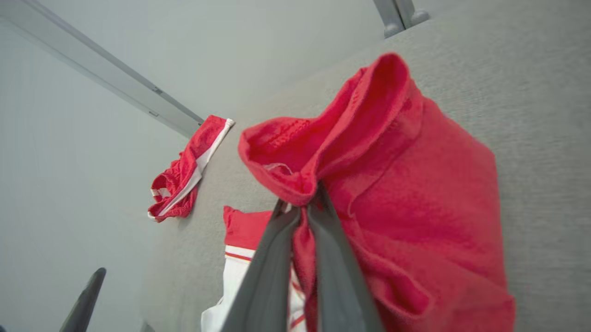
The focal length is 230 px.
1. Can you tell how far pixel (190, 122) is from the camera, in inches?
It's 48.6 inches away.
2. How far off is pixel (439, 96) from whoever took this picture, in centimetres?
It's about 22.4 centimetres away.
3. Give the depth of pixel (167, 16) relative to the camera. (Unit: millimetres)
726 millimetres from the camera.
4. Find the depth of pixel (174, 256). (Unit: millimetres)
Maybe 427 millimetres.
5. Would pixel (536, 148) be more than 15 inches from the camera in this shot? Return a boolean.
False
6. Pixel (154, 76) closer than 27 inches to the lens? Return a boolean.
False
